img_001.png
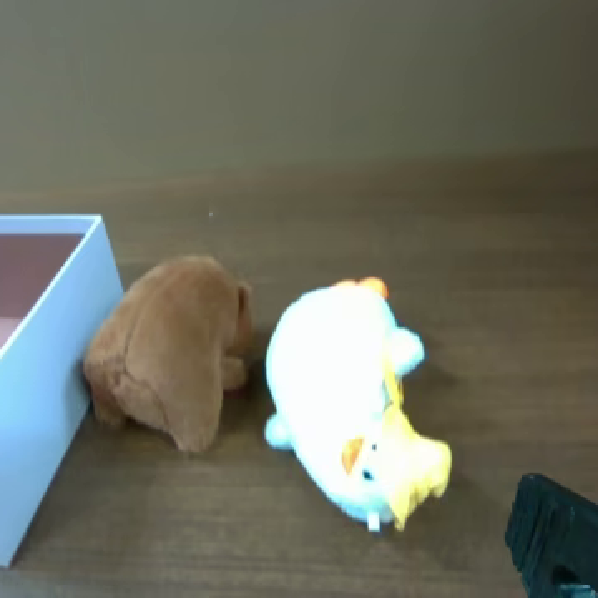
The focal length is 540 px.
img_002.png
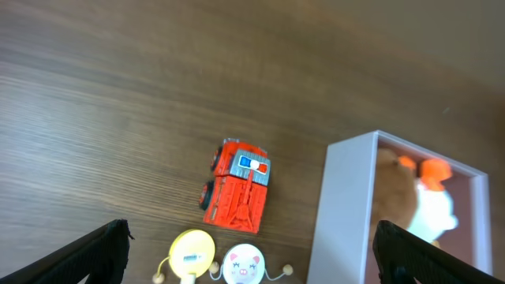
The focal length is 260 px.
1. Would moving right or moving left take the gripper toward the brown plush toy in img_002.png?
right
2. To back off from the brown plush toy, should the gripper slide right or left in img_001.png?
right
